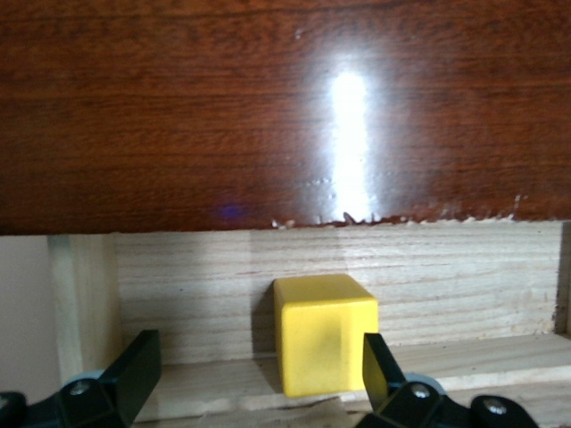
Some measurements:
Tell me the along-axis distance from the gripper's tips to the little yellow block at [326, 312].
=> About 0.008 meters along the axis.
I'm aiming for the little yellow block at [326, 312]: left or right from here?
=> Right, no doubt.
